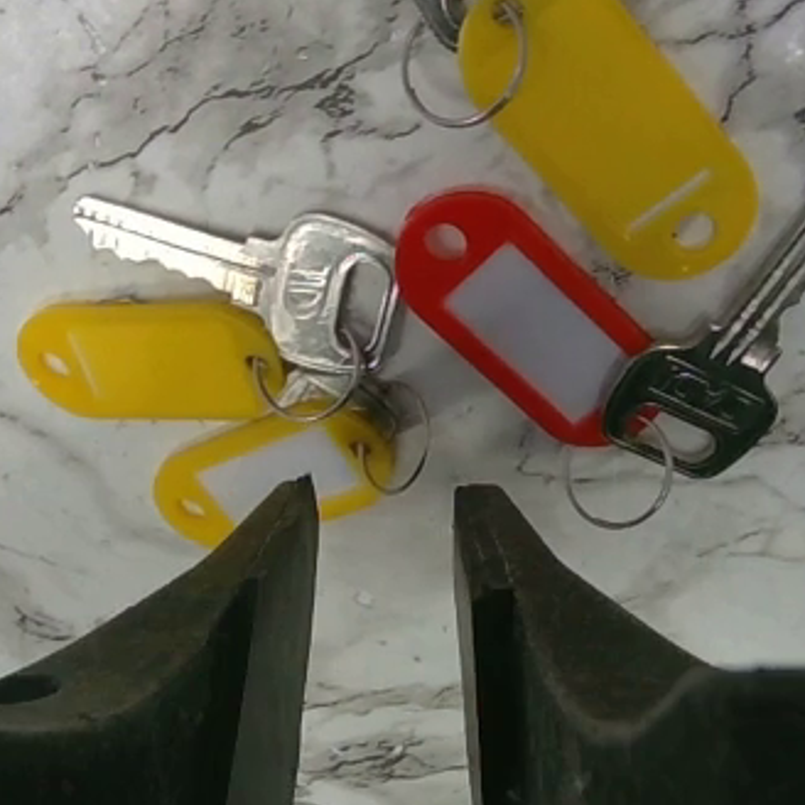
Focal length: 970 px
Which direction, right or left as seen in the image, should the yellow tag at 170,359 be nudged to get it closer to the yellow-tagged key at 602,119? Right.
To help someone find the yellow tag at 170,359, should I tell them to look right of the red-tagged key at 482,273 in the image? No.
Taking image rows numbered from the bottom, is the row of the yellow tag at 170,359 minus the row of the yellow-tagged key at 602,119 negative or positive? Negative.
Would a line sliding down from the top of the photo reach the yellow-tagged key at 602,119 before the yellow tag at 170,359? Yes.
